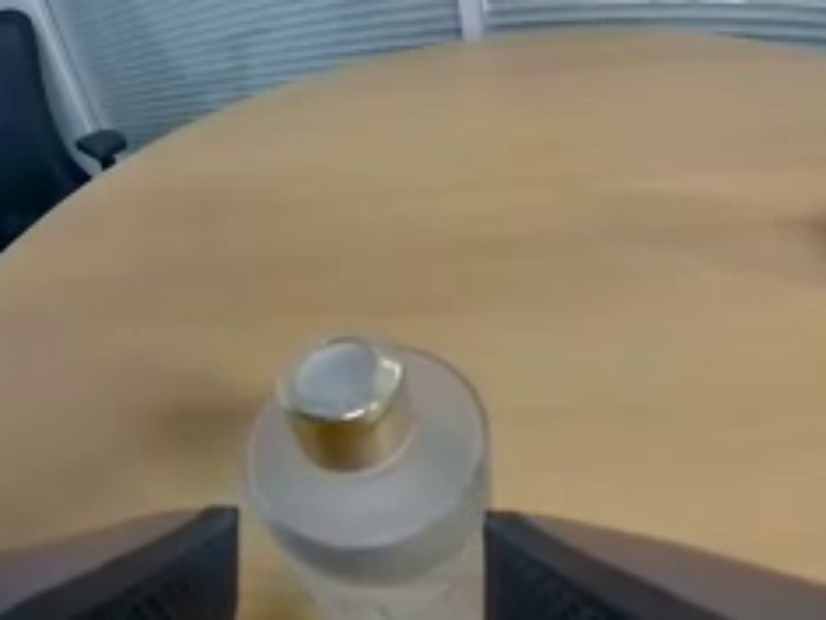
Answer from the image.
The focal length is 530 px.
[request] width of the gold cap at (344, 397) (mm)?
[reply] Around 28 mm.
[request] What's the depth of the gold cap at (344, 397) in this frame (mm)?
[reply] Around 111 mm.
